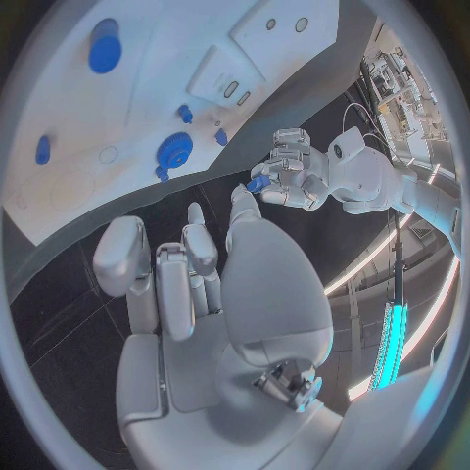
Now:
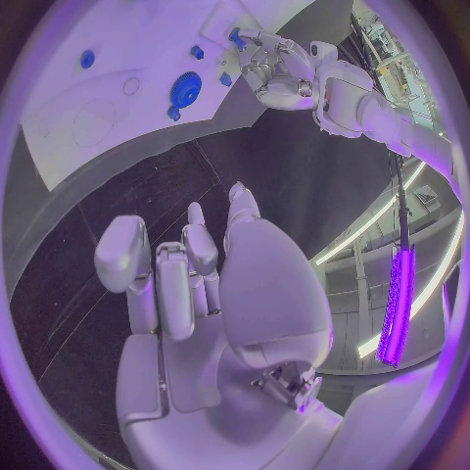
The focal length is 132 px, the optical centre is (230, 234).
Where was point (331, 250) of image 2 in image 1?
[326, 288]
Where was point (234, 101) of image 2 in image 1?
[232, 152]
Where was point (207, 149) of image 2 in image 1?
[205, 185]
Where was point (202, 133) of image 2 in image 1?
[196, 182]
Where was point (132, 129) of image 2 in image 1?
[117, 191]
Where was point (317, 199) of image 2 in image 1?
[313, 244]
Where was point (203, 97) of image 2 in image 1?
[196, 153]
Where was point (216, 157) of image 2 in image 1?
[214, 194]
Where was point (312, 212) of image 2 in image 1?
[307, 257]
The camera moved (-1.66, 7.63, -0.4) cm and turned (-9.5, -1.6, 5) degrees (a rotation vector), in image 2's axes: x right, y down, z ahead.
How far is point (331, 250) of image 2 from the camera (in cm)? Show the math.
In image 1: (326, 288)
Lens distortion: too large to triangulate
Depth ≈ 196.3 cm
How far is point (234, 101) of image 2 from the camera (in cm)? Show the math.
In image 1: (232, 152)
Lens distortion: too large to triangulate
Depth ≈ 32.5 cm
